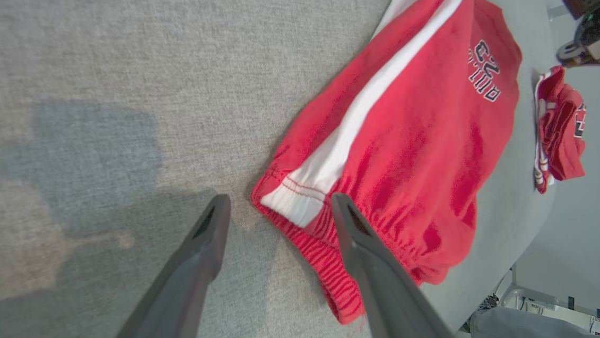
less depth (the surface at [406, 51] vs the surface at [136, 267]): The surface at [136, 267]
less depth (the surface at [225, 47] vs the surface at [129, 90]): The surface at [129, 90]
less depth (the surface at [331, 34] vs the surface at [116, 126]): The surface at [116, 126]
